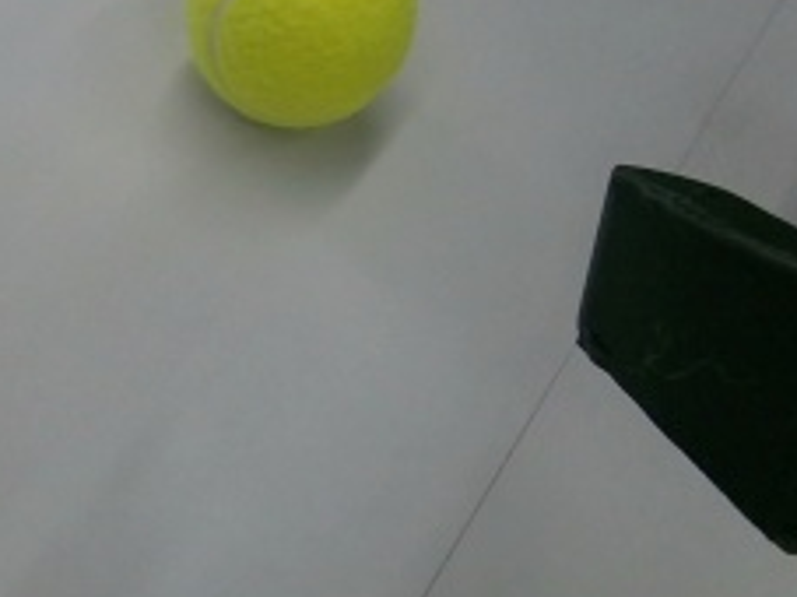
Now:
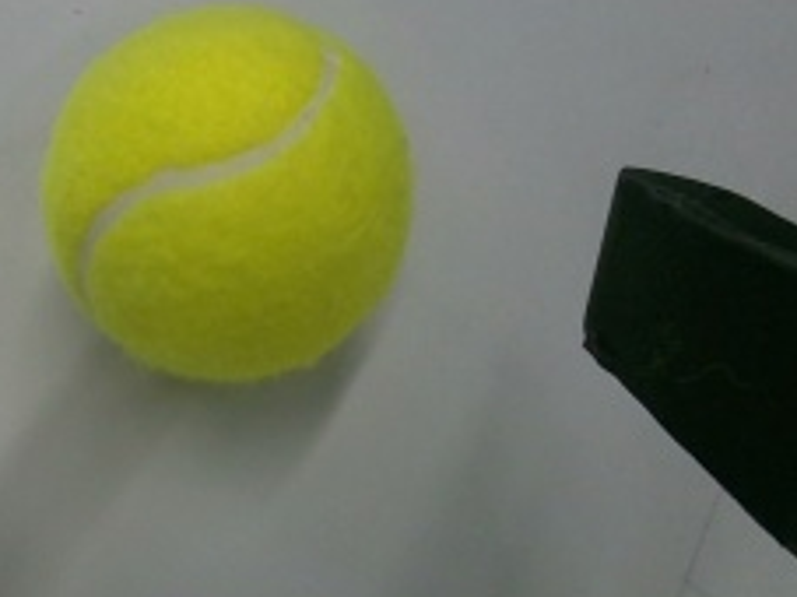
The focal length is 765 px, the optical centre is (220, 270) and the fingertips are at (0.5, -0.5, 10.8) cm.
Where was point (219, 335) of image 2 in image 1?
[297, 63]
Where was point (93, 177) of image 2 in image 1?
out of view
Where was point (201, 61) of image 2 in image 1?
out of view
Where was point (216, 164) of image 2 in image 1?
out of view
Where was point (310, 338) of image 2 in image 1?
[352, 79]
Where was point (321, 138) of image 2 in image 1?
out of view
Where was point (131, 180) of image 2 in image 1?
out of view
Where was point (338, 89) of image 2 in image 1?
out of view
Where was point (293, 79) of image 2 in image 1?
out of view
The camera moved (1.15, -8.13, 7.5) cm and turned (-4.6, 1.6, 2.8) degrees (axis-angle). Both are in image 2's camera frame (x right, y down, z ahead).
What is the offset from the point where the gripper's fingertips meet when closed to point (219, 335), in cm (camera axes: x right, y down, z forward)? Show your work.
Match in image 1: (297, 63)
Lens distortion: small
Corrected for the turn = (297, 63) rotated by (4.6, -1.6, -2.8) degrees = (265, -7)
Disparity in y = -7 - 335 = -342 px
Pixels from centre = -7 - 270 = -277 px
Depth = (focal length × move down - pixels from centre × move ahead) / disparity = (765 × (-8.13) - (-277) × 7.5) / (-342) = (-6219.45 - (-2077.5)) / (-342) = -4141.95 / (-342) = 12.1 cm
Right of the camera = (x - centre x) × depth / focal length = (219 - 220) × 12.1 / 765 = 0.0 cm
Down from the camera = (y - centre y) × depth / focal length = (335 - 270) × 12.1 / 765 = 1.0 cm
Offset = (right, down, depth) - fingertips = (0.0, 1.0, 12.1) - (0.5, -0.5, 10.8) = (-0.5, 1.5, 1.3) cm
If I closed now, would that point be between the fingertips? no
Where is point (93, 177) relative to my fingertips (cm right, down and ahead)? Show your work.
Match in image 1: out of view, so can't triangulate
Estimated depth ≈ 11.7 cm
Right of the camera = (x - centre x) × depth / focal length = (93 - 220) × 11.7 / 765 = -1.9 cm
Down from the camera = (y - centre y) × depth / focal length = (177 - 270) × 11.7 / 765 = -1.4 cm
Offset = (right, down, depth) - fingertips = (-1.9, -1.4, 11.7) - (0.5, -0.5, 10.8) = (-2.4, -0.9, 0.9) cm
If I closed now, would that point be between the fingertips? maybe
